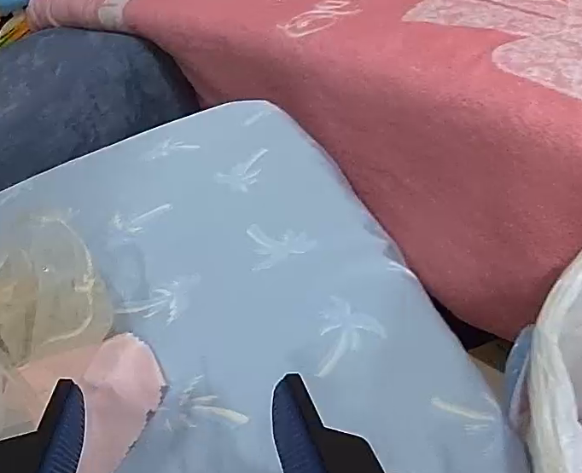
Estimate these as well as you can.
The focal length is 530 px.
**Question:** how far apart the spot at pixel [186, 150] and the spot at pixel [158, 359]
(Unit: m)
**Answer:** ~0.216 metres

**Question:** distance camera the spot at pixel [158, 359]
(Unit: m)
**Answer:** 0.300 metres from the camera.

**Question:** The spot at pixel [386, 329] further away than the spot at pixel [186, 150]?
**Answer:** No.

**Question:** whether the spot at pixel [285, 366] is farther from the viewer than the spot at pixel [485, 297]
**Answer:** No.

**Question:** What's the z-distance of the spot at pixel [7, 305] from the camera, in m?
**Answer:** Somewhere near 0.294 metres.

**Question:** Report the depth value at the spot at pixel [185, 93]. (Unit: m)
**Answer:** It's 0.782 metres away.

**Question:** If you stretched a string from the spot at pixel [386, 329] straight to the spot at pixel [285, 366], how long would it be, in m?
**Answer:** It comes to 0.060 metres.

